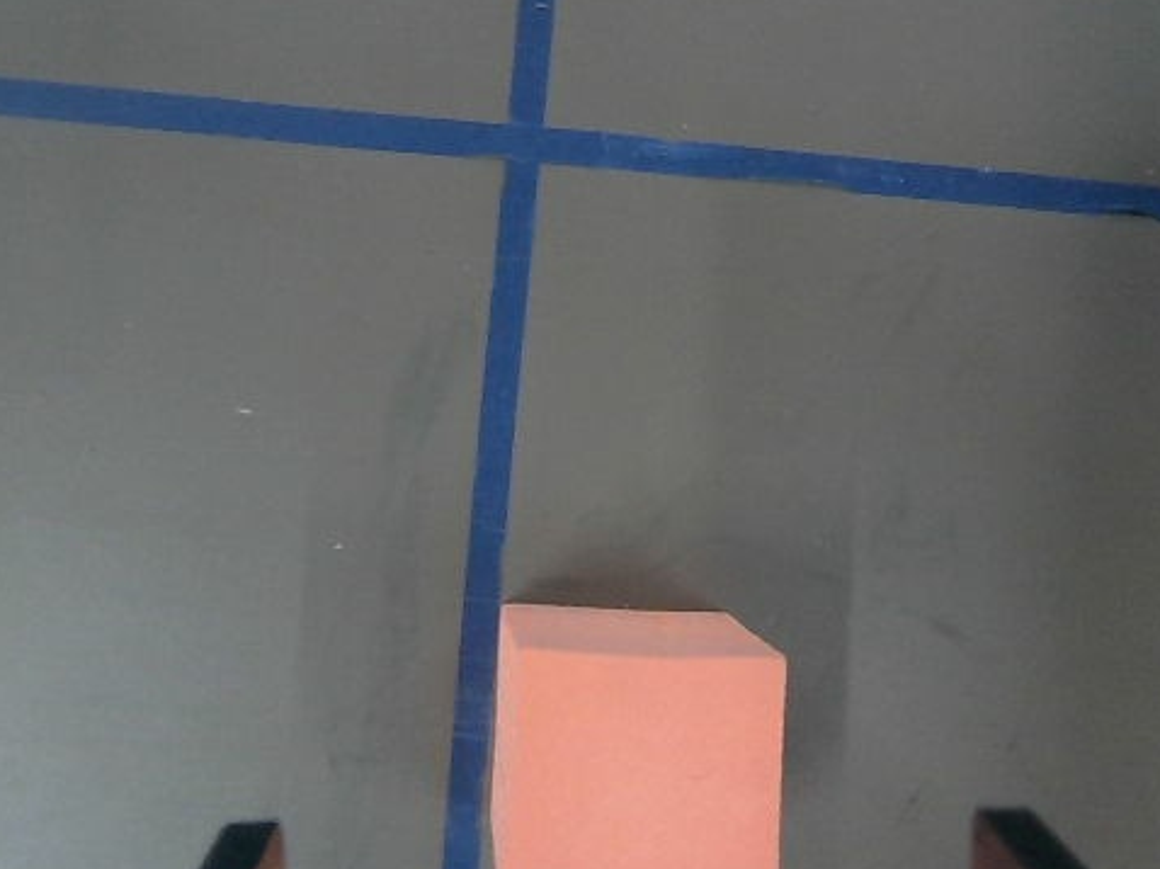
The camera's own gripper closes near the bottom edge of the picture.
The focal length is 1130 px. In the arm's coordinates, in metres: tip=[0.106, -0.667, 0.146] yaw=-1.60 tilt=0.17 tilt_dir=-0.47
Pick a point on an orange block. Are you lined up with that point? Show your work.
Orange block: pixel (637, 717)
Spot straight below the gripper: (567, 722)
Offset right in the image ≈ 0.016 m
Offset up in the image ≈ 0.000 m
Image right, in the arm's axes = (cos(yaw), sin(yaw)) = (cos(-1.60), sin(-1.60)) = (-0.029, -1.000)
Image up, in the arm's axes = (-sin(yaw), cos(yaw)) = (1.000, -0.029)
Move = offset right · image right + offset up · image up = 0.016 · (-0.029, -1.000) + 0.000 · (1.000, -0.029) = (0.000, -0.016) m
Target = tip + move = (0.106, -0.667) + (0.000, -0.016) = (0.106, -0.683) m
Distance to move = √(0.000² + (-0.016)²) = 0.016 m
Lined up (within 0.02 m)? 0.016 < 0.02, so yes
